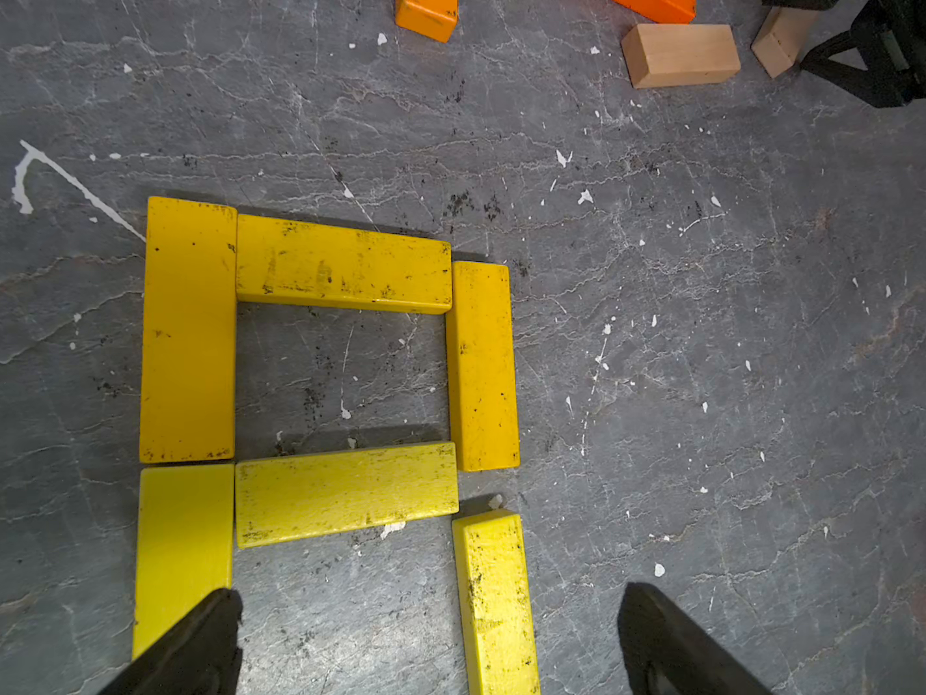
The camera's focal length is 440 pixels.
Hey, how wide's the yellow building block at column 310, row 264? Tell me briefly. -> Somewhere near 3.1 cm.
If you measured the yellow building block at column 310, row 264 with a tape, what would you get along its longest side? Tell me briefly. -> Probably 8.8 cm.
